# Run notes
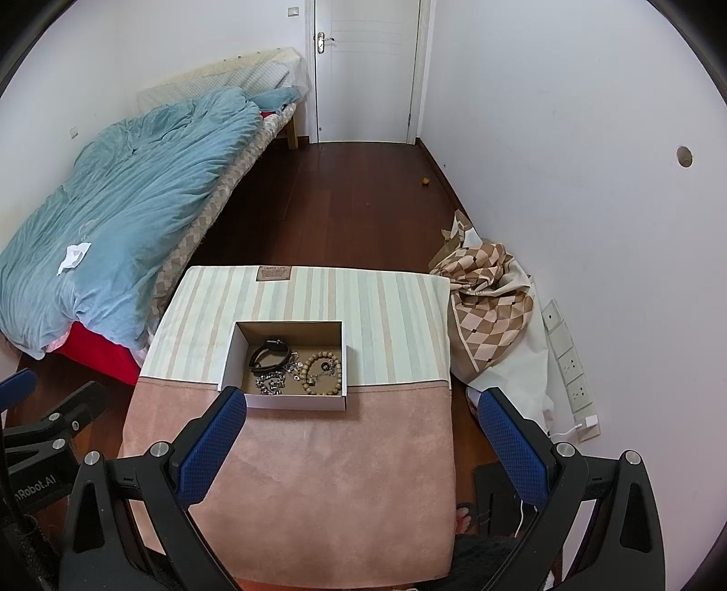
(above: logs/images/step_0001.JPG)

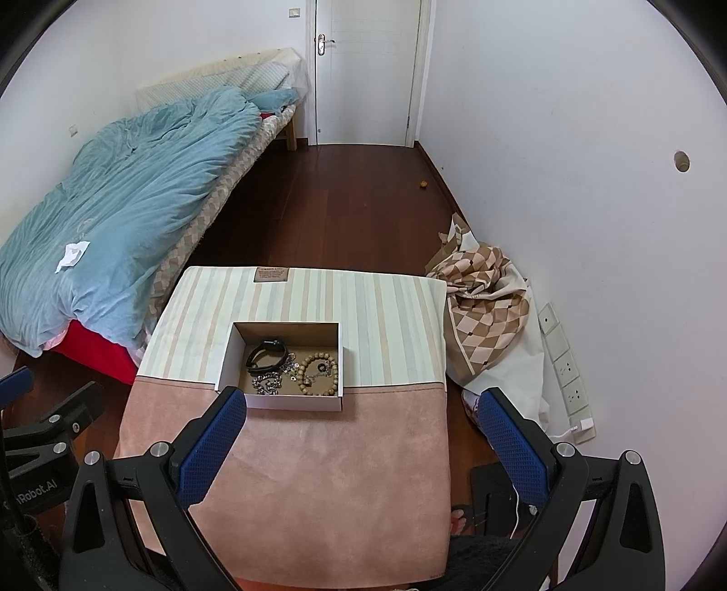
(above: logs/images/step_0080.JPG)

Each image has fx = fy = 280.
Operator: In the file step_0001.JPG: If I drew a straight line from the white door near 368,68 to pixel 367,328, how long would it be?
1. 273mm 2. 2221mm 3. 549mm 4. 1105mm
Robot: 2
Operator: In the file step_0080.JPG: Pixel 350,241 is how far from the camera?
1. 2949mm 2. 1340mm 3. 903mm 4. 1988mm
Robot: 2
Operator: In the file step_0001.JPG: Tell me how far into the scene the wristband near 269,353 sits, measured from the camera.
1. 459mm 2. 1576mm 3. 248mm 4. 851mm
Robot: 1
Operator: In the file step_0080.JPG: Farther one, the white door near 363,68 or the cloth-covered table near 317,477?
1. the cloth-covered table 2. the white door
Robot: 2
